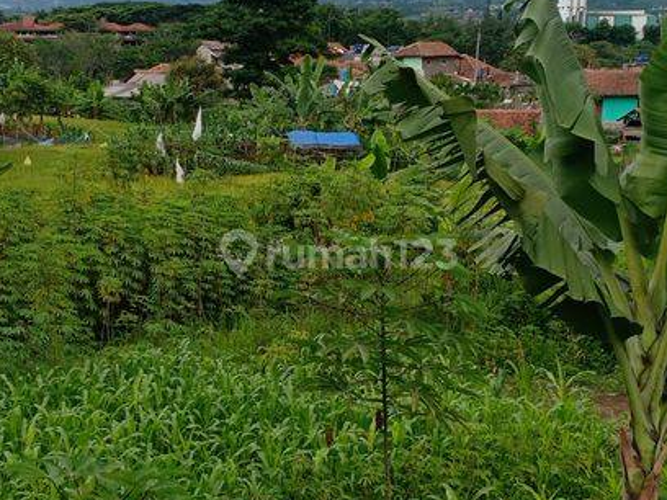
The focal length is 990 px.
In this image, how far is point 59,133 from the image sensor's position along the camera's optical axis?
30555mm

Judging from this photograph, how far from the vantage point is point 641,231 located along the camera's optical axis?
413 centimetres

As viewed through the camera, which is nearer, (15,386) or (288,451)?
(288,451)

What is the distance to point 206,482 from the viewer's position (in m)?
4.70

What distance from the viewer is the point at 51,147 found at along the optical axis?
24.9 m

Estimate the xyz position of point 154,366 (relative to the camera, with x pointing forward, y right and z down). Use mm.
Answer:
(6464, -1171, 765)

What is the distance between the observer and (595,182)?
4.02m

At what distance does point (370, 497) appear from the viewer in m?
4.68

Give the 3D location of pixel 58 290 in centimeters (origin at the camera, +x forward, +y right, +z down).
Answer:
(711, -198, 29)

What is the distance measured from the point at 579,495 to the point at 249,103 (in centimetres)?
2363

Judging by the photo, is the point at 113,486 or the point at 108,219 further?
the point at 108,219

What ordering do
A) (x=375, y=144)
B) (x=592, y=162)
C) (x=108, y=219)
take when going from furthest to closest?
(x=375, y=144), (x=108, y=219), (x=592, y=162)

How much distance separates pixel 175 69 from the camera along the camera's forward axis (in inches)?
1460

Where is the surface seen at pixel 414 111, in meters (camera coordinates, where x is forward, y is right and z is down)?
(4.13, 0.34, -0.58)

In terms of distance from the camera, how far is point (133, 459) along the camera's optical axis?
4.92 metres

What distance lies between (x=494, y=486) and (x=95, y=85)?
35.6m

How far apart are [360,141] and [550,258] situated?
18.6 metres

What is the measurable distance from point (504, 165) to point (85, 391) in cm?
298

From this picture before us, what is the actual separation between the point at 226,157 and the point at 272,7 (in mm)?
14850

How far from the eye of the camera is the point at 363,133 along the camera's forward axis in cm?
2352

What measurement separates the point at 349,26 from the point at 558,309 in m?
53.6

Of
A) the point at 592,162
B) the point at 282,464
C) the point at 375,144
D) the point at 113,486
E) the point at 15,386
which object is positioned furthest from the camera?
the point at 375,144

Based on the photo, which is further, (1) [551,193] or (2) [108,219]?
(2) [108,219]
